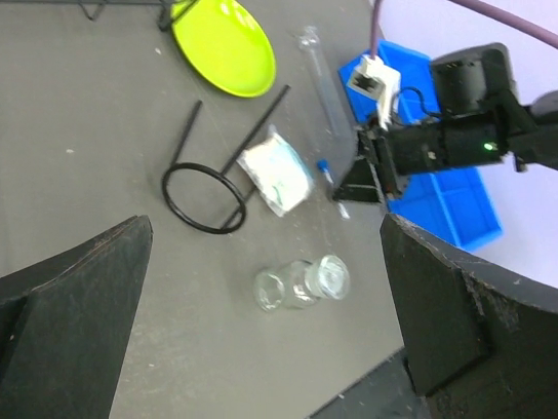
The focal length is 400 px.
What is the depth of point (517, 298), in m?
0.07
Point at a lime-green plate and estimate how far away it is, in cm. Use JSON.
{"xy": [218, 36], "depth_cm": 49.9}
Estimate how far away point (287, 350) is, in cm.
40.3
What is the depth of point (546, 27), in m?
0.72
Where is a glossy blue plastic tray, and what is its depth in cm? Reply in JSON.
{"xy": [472, 223], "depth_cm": 70.9}
